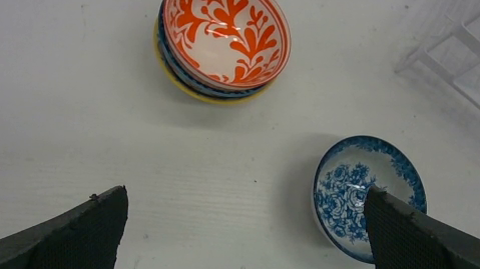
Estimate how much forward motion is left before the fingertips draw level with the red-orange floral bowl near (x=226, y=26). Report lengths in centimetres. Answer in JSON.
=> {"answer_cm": 26.3}
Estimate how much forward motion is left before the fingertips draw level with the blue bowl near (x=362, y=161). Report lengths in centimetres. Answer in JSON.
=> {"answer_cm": 17.5}
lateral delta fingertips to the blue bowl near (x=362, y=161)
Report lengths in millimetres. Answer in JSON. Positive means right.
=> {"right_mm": 111}
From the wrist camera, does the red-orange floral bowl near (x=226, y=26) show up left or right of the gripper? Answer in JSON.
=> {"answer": "left"}
